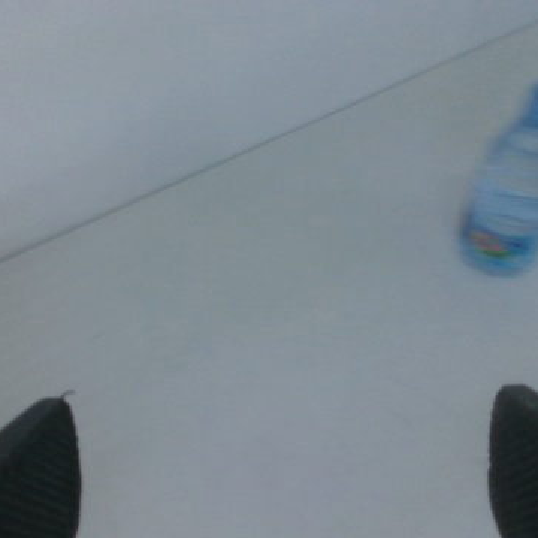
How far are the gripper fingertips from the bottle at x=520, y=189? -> 37.5 centimeters.
